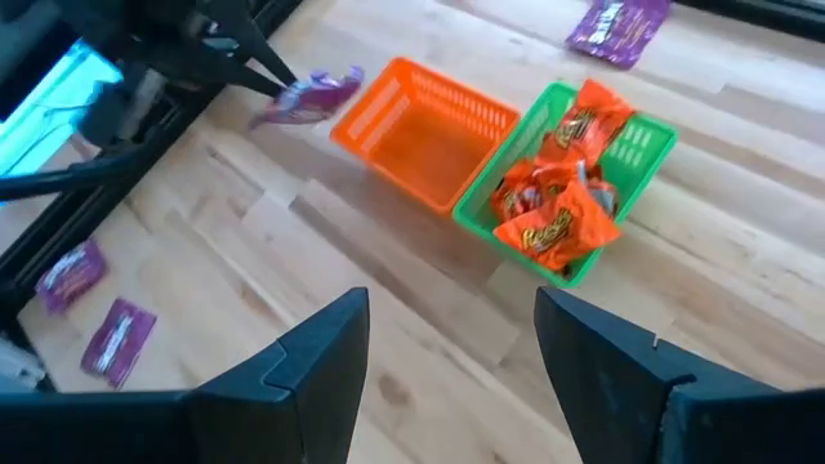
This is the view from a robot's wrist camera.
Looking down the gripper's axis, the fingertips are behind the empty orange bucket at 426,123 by 14.5 inches.
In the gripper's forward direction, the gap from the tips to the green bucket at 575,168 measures 8.8 inches.
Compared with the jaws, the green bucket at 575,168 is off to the right.
